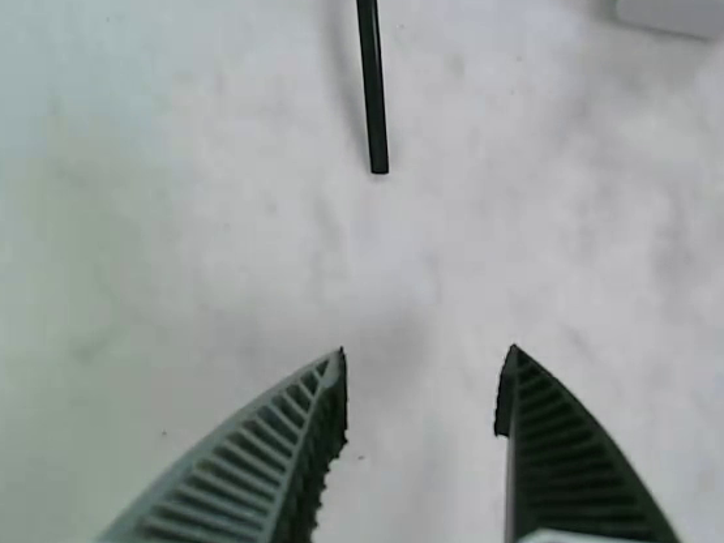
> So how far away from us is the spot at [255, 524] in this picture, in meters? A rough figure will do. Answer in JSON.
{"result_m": 0.08}
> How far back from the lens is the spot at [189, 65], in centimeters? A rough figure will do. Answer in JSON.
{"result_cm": 17}
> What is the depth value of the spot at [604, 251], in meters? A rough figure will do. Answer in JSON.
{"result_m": 0.15}
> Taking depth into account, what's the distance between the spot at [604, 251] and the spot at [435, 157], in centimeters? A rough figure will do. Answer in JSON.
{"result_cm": 5}
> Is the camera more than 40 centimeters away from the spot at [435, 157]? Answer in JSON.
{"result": false}
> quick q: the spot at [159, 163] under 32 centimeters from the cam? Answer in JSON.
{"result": true}
